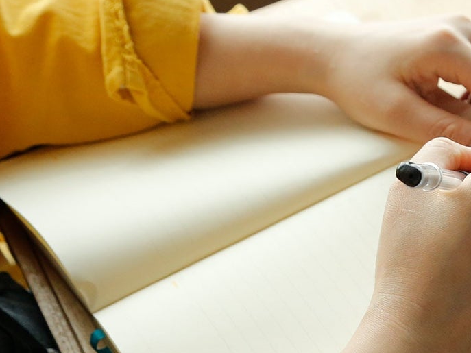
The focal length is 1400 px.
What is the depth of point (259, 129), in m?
0.677
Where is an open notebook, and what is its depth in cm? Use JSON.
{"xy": [260, 263], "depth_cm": 61.0}
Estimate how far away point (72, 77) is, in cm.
66.9
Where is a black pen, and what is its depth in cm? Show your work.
Location: (429, 176)
Edges: (395, 172), (461, 180)
Apparent span = sqrt((461 - 395)**2 + (180 - 172)**2) = 66 px
Physical span ~ 2.7 cm
Depth = focal length * physical span / apparent span = 1400 * 2.7 / 66 = 57.3 cm
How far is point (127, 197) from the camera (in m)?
0.640
